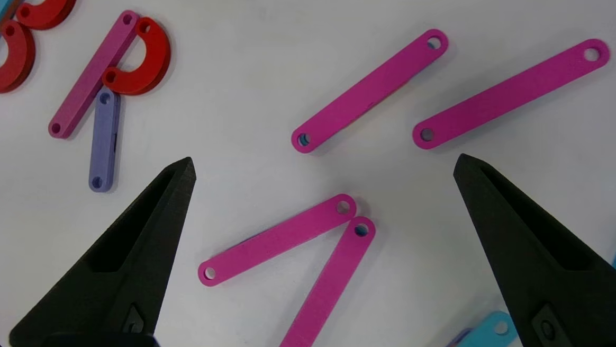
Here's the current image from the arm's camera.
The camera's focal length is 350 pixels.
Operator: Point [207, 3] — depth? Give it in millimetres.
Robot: I'd say 285 millimetres.
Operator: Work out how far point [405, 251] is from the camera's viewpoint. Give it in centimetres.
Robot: The camera is 24.6 centimetres from point [405, 251].
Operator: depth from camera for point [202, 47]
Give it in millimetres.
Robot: Looks like 282 millimetres.
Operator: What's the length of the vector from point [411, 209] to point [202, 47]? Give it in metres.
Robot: They're about 0.208 metres apart.
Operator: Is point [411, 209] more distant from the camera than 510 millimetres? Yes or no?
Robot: no
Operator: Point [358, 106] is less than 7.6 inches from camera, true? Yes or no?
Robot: no
